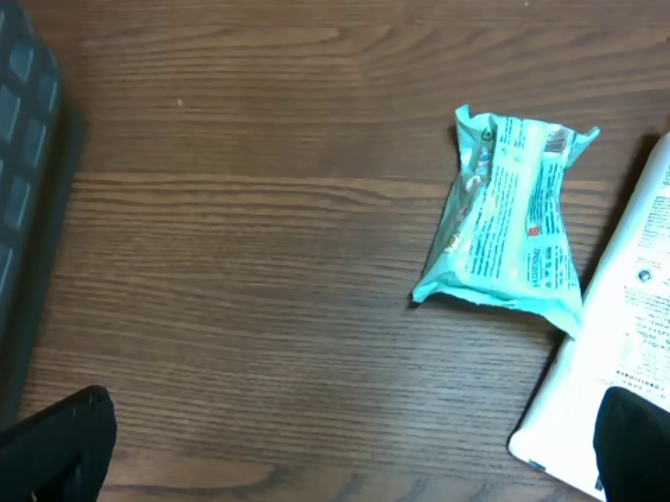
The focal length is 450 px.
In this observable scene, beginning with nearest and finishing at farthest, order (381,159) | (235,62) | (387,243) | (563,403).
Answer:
1. (563,403)
2. (387,243)
3. (381,159)
4. (235,62)

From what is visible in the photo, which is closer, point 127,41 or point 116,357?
point 116,357

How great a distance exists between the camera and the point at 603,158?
265 mm

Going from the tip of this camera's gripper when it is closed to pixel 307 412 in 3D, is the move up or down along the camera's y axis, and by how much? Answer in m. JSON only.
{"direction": "down", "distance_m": 0.048}

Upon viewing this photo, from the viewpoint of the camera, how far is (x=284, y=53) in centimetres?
31.6

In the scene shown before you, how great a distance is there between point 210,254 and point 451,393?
0.15 meters

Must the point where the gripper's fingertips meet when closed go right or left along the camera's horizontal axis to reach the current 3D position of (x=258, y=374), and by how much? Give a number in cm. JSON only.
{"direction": "left", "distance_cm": 4.2}

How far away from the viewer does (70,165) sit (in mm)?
291

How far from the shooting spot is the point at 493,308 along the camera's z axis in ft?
0.79

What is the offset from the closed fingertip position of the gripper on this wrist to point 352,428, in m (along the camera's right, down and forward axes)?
(0.007, 0.055, 0.130)

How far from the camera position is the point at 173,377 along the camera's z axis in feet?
0.80

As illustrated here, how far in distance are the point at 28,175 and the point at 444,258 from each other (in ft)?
0.71

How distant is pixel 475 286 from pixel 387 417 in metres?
0.08

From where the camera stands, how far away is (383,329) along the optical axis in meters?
0.24

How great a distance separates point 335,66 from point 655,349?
248mm

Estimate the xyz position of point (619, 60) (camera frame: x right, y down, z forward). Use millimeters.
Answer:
(186, -125, 289)

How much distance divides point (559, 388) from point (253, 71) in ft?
0.88

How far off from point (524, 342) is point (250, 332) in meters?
0.14

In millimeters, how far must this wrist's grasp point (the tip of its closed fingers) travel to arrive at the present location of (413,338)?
149

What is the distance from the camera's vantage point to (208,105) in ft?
1.00

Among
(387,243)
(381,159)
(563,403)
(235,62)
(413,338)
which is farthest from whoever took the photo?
(235,62)

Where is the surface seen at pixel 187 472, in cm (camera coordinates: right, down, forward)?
(-7.3, 11.0, 22.6)

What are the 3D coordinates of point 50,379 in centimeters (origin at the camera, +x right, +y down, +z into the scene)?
(-15.5, 7.0, 24.9)

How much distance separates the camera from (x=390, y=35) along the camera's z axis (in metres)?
0.31

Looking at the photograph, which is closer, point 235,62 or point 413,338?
point 413,338

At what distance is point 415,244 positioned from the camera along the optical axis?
256 mm

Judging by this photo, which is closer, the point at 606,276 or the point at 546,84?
the point at 606,276
